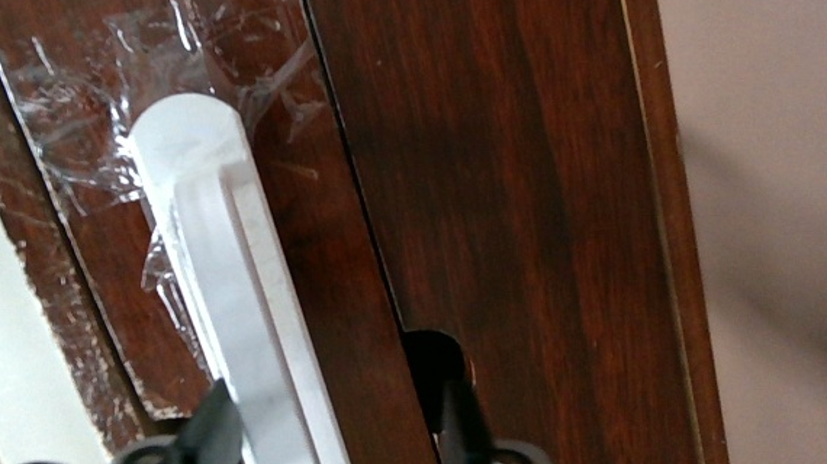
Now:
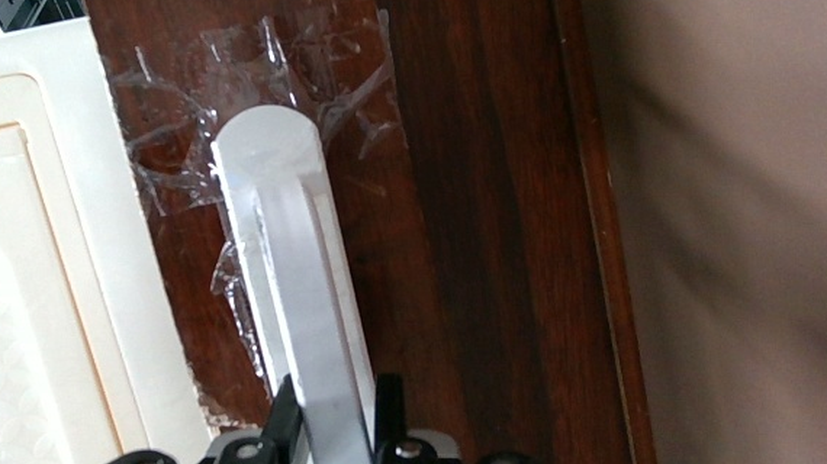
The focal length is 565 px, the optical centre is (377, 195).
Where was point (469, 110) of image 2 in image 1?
[489, 58]
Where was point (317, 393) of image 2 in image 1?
moved
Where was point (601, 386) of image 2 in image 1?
[669, 416]
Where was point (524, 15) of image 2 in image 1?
out of view
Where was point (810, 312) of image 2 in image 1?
out of view
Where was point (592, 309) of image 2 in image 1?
[657, 319]
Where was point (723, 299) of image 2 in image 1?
out of view
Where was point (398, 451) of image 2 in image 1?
on the gripper
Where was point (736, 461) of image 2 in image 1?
out of view
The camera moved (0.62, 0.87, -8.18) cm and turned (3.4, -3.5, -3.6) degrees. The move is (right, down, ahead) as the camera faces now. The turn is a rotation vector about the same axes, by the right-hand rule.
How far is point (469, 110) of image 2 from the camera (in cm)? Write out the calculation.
In image 1: (489, 58)
Lens distortion: small
Without the rotation = (489, 58) rotated by (-3.4, 3.5, 3.6) degrees = (531, 100)
Disparity in x = 531 - 469 = 62 px
Pixels from centre = 531 - 377 = 154 px
Depth = (focal length * move right - pixels from centre * move ahead) / disparity = (565 * 0.62 - 154 * (-8.18)) / 62 = (350.3 - (-1259.72)) / 62 = 1610.02 / 62 = 26.0 cm
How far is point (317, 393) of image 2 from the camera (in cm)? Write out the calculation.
In image 1: it moved, so can't triangulate
Depth by eye: about 13.0 cm
